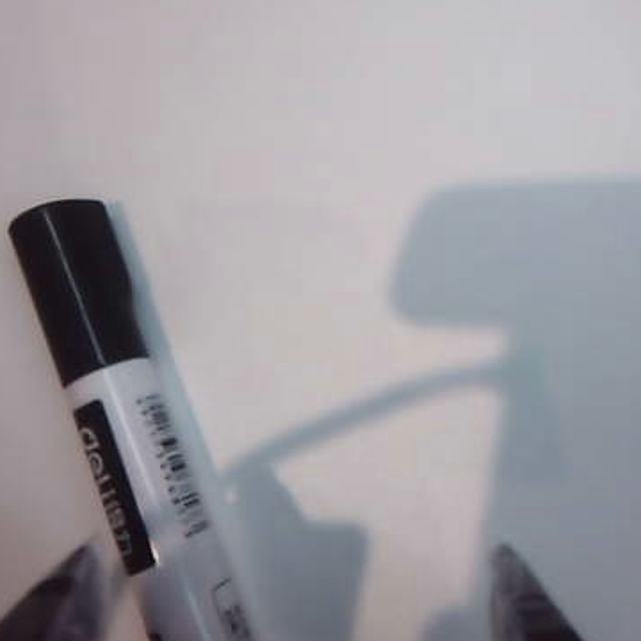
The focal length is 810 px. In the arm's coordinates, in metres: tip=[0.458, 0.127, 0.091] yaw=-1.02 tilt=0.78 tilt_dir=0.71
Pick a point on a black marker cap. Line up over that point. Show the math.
Black marker cap: pixel (64, 241)
Where the gripper would land: (354, 523)
Offset right in the image ≈ -0.049 m
Offset up in the image ≈ 0.045 m
Image right, in the arm's axes = (cos(yaw), sin(yaw)) = (cos(-1.02), sin(-1.02)) = (0.523, -0.852)
Image up, in the arm's axes = (-sin(yaw), cos(yaw)) = (0.852, 0.523)
Move = offset right × image right + offset up × image up = -0.049 × (0.523, -0.852) + 0.045 × (0.852, 0.523) = (0.013, 0.065) m
Target = tip + move = (0.458, 0.127) + (0.013, 0.065) = (0.471, 0.192) m
Length of the move = √(0.013² + 0.065²) = 0.066 m
Already lined up (within 0.02 m)? 0.066 ≥ 0.02, so no
